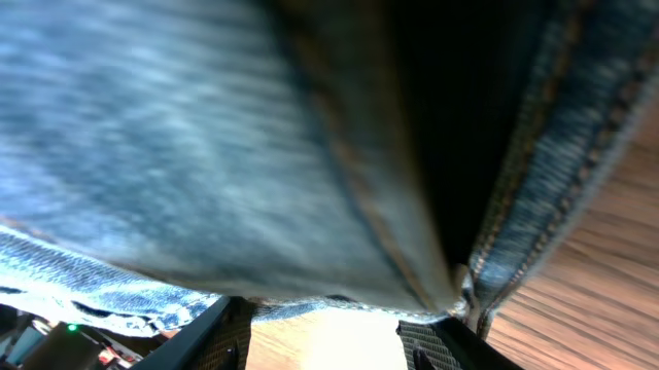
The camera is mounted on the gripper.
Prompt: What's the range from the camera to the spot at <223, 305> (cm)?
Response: About 7.8 centimetres.

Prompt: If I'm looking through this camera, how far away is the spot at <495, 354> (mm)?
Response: It's 58 millimetres away.

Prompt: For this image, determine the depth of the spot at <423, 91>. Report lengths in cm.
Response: 6.0 centimetres.

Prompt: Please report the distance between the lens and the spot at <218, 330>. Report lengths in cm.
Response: Roughly 7.1 centimetres.

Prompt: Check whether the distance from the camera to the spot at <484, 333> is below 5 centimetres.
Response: No.

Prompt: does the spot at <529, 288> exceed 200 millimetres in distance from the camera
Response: No.

